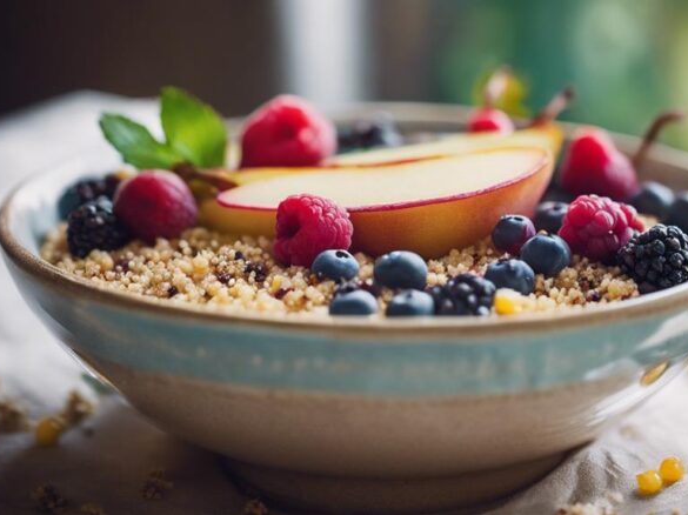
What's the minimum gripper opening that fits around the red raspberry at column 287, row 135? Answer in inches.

1.0 in

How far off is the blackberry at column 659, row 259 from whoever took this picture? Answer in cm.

30.3 cm

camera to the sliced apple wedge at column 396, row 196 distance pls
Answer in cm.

33.1 cm

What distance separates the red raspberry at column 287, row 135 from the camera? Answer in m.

0.380 m

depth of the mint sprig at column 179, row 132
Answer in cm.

37.2 cm

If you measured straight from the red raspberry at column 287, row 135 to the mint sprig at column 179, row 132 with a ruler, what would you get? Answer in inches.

1.2 in

